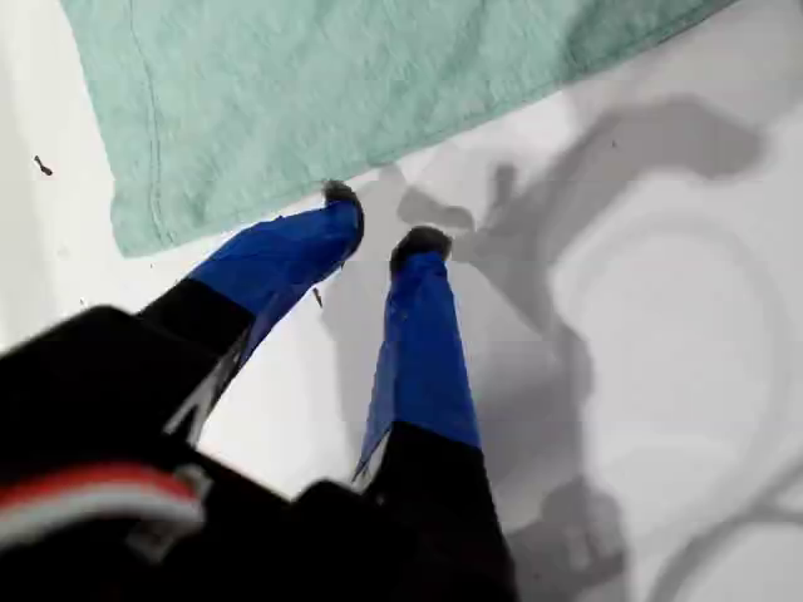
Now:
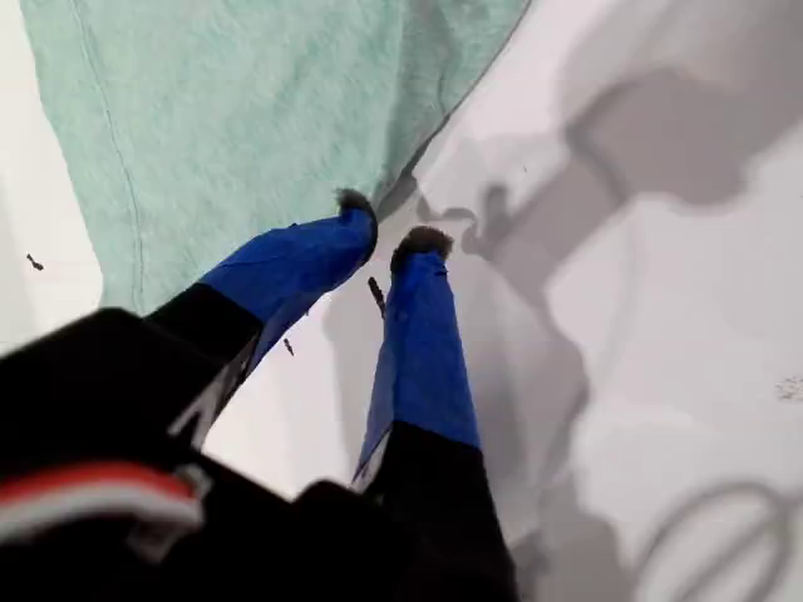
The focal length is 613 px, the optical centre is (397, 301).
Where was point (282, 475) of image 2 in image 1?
[297, 427]
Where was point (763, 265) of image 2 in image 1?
out of view
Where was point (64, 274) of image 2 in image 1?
[70, 181]
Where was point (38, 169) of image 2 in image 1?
[46, 60]
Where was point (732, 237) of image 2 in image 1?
out of view
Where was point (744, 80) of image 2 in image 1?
out of view
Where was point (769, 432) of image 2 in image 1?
out of view
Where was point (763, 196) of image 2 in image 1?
out of view
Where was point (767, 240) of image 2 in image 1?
out of view
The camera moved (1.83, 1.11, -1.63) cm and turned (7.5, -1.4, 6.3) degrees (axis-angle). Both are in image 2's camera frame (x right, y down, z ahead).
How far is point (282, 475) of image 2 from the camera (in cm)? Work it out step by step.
Same point in image 1: (297, 427)
Lens distortion: small
Corrected for the turn = (297, 427) rotated by (-7.5, 1.4, -6.3) degrees = (328, 523)
Shift in y = 523 - 475 = 48 px
Pixels from centre = 523 - 301 = 222 px
Depth = (focal length * move down - pixels from centre * move ahead) / shift = (613 * 1.11 - 222 * (-1.63)) / 48 = (680.43 - (-361.86)) / 48 = 1042.29 / 48 = 21.7 cm
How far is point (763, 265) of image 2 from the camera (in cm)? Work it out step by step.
Same point in image 1: out of view, so can't triangulate
Depth by eye ≈ 14.0 cm
